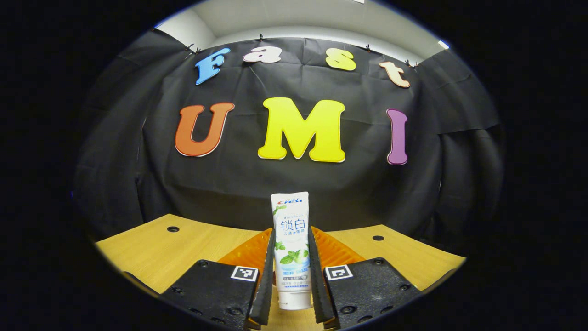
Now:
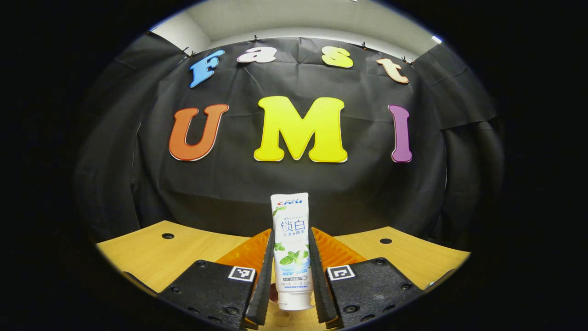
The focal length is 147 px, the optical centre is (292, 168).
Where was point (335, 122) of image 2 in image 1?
[335, 124]
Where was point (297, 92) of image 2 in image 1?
[300, 94]
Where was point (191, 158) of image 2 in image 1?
[197, 154]
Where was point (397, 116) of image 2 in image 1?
[394, 120]
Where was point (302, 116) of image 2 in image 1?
[304, 118]
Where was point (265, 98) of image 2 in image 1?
[270, 99]
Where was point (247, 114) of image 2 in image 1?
[252, 114]
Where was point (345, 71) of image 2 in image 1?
[347, 74]
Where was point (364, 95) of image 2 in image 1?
[365, 98]
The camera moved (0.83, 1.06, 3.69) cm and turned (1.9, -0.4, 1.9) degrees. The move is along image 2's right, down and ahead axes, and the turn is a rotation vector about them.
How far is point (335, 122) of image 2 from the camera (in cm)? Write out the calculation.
In image 1: (335, 124)
Lens distortion: too large to triangulate
Estimated depth ≈ 51.9 cm
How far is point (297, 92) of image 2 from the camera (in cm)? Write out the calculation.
In image 1: (300, 94)
Lens distortion: too large to triangulate
Estimated depth ≈ 52.4 cm
